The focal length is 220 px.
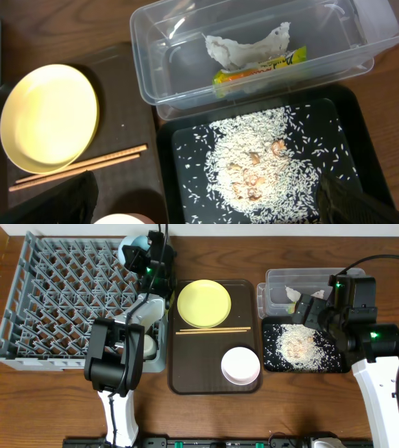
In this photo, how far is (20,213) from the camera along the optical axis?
0.061 meters

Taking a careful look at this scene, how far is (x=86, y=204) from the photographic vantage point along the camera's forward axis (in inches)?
3.49

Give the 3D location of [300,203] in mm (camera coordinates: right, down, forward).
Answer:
(137, 125, 298)

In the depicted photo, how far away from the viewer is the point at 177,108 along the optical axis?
35.2cm

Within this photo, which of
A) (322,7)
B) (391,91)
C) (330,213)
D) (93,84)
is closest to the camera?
(330,213)

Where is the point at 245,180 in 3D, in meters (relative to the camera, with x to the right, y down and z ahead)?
(0.065, 0.098, 0.318)

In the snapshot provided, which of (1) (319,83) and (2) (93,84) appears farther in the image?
(2) (93,84)

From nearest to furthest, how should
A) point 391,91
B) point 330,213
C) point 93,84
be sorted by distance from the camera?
1. point 330,213
2. point 391,91
3. point 93,84

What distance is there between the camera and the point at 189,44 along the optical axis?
367mm

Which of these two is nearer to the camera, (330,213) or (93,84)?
(330,213)

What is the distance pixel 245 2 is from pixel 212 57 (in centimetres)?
9.6

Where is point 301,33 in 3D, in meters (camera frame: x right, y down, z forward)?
(0.160, -0.123, 0.341)

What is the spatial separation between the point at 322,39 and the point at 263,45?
95mm

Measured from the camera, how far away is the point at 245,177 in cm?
31.8

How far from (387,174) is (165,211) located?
310mm

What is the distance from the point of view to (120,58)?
1.287ft

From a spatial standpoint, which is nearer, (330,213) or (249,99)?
(330,213)

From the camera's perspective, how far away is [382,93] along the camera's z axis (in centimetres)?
30.7

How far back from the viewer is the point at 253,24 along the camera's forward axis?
35.7 centimetres

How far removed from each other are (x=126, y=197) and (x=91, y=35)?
0.978 feet

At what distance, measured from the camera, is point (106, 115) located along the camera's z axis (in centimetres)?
37.8

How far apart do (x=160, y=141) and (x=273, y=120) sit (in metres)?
0.170

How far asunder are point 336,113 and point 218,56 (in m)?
0.189
